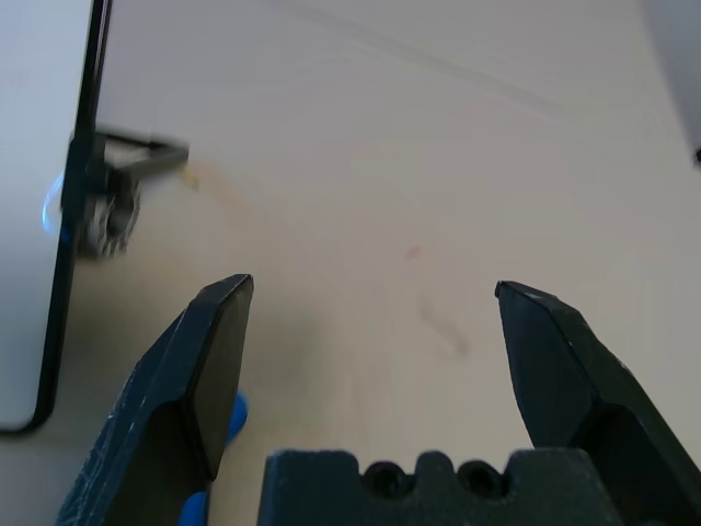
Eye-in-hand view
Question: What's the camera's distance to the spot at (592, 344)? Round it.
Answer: Approx. 3 in

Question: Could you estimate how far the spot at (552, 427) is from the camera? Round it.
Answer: Approx. 4 in

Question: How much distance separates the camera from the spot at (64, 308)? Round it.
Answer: Approx. 7 in

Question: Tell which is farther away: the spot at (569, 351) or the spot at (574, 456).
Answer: The spot at (569, 351)

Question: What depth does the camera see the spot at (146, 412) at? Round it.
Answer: Approx. 3 in

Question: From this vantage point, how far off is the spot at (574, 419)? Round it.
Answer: Approx. 3 in

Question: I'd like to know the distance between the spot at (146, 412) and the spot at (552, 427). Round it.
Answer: Approx. 3 in

